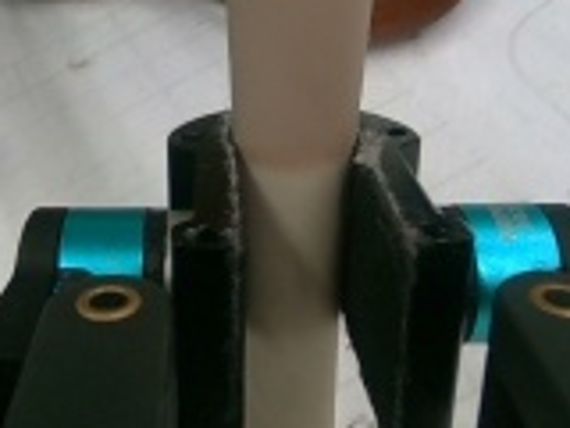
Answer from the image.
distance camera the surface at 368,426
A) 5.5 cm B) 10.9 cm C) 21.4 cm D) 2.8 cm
C

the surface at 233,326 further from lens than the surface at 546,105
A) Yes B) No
B

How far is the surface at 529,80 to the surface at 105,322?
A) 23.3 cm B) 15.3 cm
A

